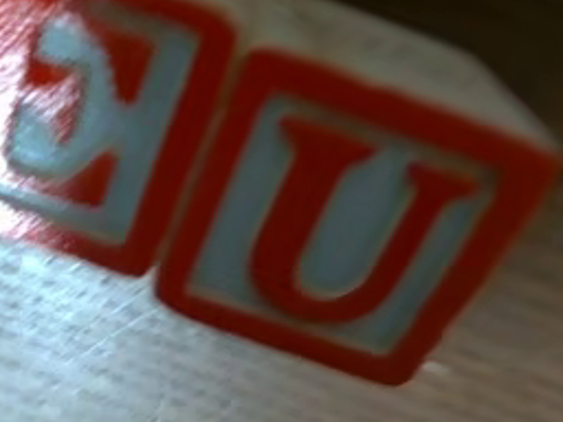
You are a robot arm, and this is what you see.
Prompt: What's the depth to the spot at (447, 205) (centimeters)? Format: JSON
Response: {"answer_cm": 6.9}

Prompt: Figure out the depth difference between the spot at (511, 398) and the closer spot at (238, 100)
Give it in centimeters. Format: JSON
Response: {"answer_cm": 5.7}

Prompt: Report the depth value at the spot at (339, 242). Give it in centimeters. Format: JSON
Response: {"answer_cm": 7.0}

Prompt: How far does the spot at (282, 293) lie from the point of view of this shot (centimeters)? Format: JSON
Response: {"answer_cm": 7.2}

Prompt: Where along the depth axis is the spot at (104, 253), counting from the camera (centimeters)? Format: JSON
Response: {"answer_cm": 6.9}

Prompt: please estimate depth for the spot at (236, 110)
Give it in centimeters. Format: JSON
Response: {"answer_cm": 6.3}

